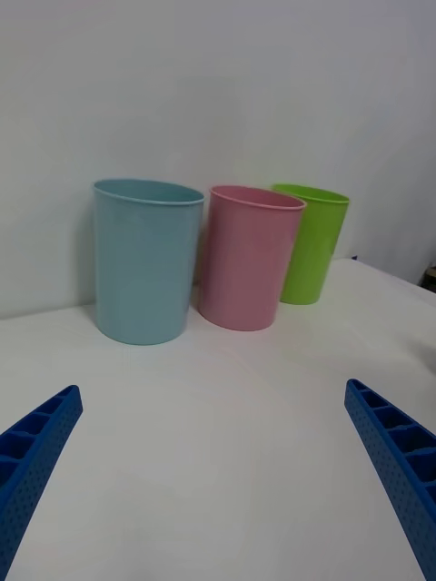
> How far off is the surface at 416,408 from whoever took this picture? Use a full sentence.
Along the camera's viewing axis, the surface at 416,408 is 18.6 inches out.
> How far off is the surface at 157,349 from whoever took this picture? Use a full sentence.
Along the camera's viewing axis, the surface at 157,349 is 20.6 inches out.
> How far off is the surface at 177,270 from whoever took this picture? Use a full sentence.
Along the camera's viewing axis, the surface at 177,270 is 19.3 inches out.
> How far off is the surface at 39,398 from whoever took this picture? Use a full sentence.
Along the camera's viewing axis, the surface at 39,398 is 15.7 inches out.
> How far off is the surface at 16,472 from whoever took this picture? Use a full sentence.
Along the camera's viewing axis, the surface at 16,472 is 3.9 inches out.
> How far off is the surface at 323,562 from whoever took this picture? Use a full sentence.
Along the camera's viewing axis, the surface at 323,562 is 11.5 inches out.
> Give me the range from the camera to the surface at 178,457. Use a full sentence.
Along the camera's viewing axis, the surface at 178,457 is 14.2 inches out.
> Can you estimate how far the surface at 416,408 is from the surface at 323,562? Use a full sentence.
Going straight from the surface at 323,562 to the surface at 416,408 covers 10.4 inches.
